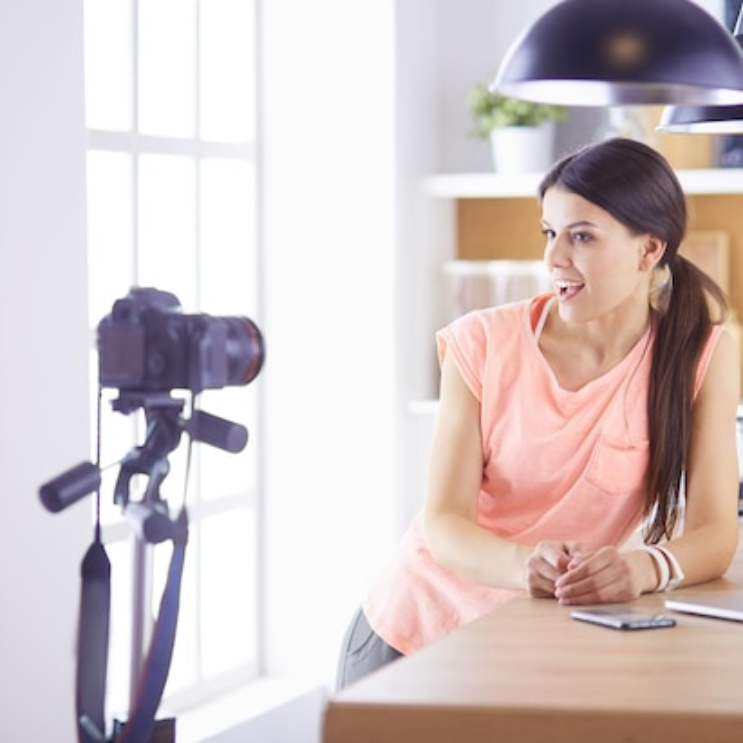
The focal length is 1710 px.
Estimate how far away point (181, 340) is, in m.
1.77
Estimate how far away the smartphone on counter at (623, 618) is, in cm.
201.8
